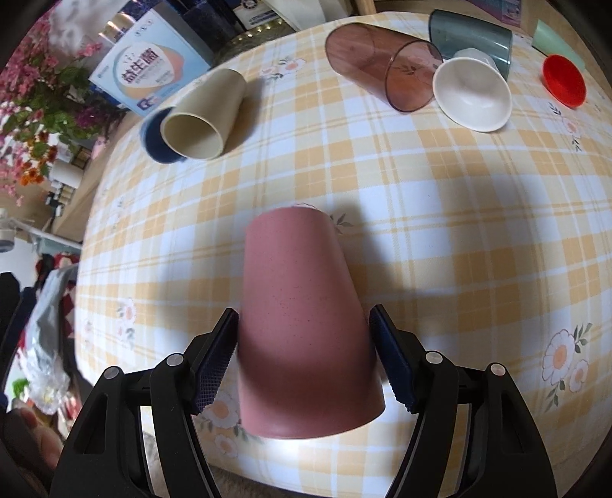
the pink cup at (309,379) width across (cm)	5.6
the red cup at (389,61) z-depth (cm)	12.0
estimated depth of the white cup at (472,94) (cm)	12.2
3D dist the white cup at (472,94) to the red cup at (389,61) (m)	0.078
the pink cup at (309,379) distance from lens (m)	0.078
